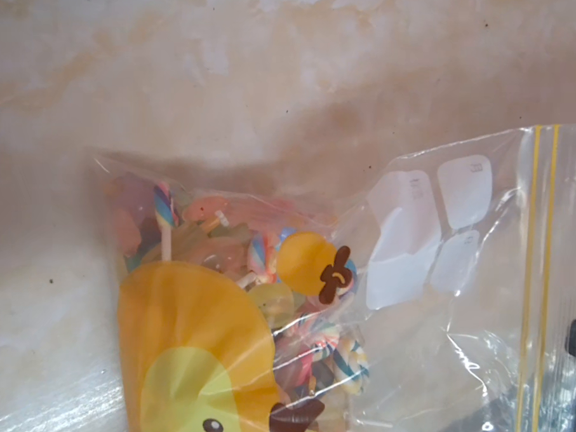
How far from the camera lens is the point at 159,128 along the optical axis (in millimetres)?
191

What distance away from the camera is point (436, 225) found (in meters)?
0.18

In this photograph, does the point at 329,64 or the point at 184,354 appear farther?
the point at 329,64

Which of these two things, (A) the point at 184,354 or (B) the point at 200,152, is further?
(B) the point at 200,152

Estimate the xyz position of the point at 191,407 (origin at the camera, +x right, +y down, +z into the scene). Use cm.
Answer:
(-3.5, 6.4, 14.7)

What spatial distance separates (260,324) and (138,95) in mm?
110

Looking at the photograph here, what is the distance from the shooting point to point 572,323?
186 mm

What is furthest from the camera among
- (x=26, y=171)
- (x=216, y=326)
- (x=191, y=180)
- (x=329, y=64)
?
(x=329, y=64)

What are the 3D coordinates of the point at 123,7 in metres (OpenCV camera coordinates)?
(-0.072, -0.084, 0.181)

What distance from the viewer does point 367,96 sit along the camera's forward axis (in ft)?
0.79

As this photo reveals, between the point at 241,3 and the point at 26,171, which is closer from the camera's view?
the point at 26,171

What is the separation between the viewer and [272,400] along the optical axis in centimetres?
15.1

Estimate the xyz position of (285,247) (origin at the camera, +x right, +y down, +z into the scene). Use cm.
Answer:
(-0.2, 1.1, 16.2)

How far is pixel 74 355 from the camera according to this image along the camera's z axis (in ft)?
0.59

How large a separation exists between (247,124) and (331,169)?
0.170 feet

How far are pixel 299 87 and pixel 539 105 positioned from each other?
176 mm

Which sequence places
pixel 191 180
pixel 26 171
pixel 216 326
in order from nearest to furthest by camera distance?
pixel 216 326 < pixel 26 171 < pixel 191 180

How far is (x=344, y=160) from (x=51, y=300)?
0.521ft

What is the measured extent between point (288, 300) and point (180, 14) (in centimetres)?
13.0

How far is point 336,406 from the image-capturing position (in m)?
0.17

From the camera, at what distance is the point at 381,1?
0.24 meters

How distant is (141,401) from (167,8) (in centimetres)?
15.7

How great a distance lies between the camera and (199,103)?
0.652ft
